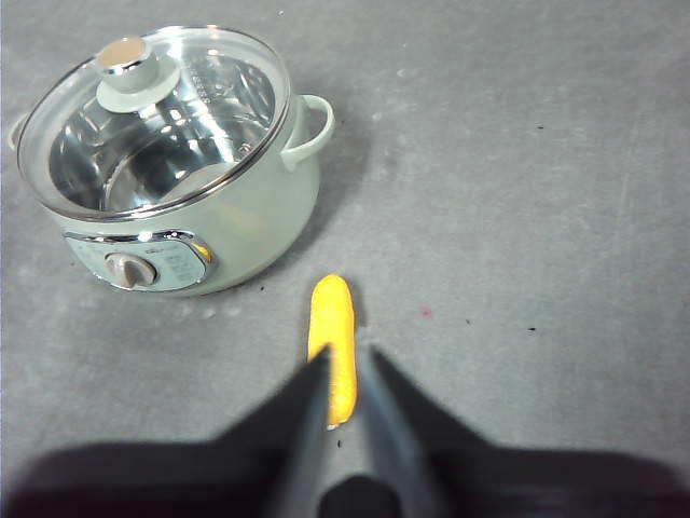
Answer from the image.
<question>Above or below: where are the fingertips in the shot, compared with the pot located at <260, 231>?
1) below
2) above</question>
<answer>1</answer>
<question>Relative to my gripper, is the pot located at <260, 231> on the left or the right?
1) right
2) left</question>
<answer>2</answer>
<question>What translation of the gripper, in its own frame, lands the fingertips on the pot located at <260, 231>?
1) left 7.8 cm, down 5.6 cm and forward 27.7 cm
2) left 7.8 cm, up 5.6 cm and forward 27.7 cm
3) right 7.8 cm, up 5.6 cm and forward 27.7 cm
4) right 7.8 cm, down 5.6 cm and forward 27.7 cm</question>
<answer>1</answer>
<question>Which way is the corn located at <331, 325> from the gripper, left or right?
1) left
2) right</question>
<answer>1</answer>
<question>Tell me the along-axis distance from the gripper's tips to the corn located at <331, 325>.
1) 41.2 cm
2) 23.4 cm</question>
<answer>2</answer>
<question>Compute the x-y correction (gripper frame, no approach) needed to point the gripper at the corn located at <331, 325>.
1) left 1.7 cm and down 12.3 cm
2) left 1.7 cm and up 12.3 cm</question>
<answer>1</answer>
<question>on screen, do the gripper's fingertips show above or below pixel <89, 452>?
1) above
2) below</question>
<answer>1</answer>
